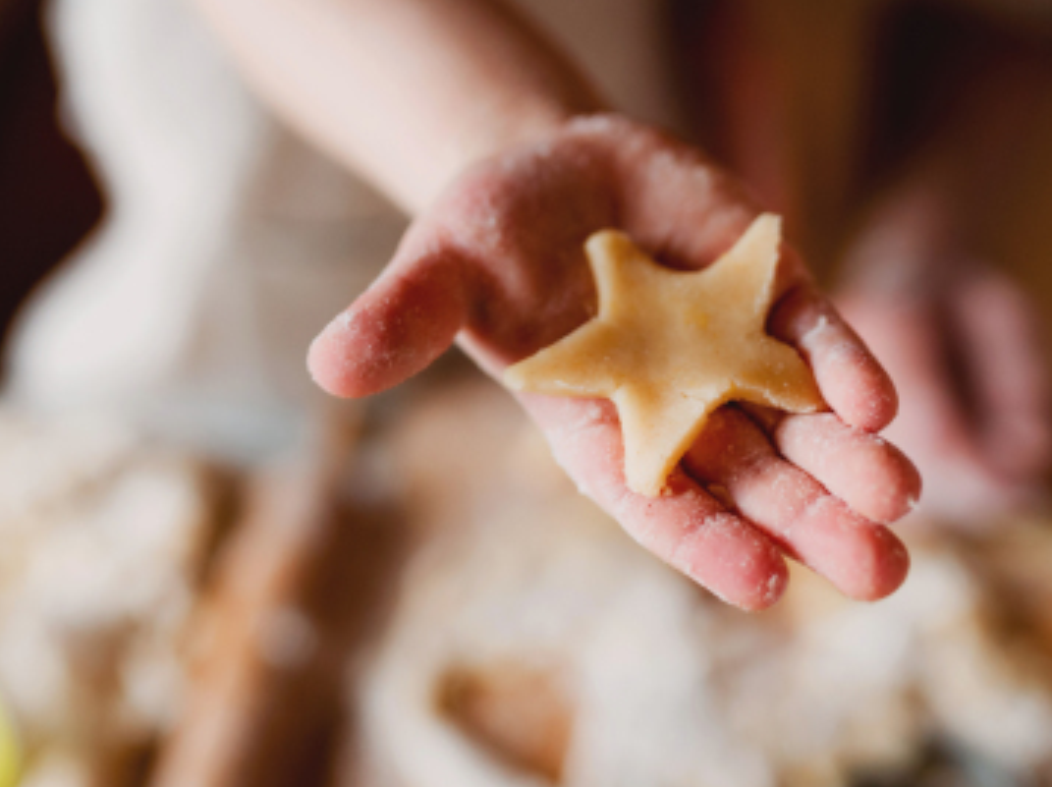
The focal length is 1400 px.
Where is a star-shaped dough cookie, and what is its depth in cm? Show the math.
Location: (673, 349)
Edge pixels: (511, 387), (767, 313)
Span in the image = √((767 − 511)² + (387 − 313)²) = 266 px
Actual span ≈ 5.4 cm
Depth = focal length × actual span ÷ span in the image = 1400 × 5.4 ÷ 266 = 28.4 cm
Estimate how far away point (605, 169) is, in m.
0.30
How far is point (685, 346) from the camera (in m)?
0.29
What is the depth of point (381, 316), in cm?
25.2
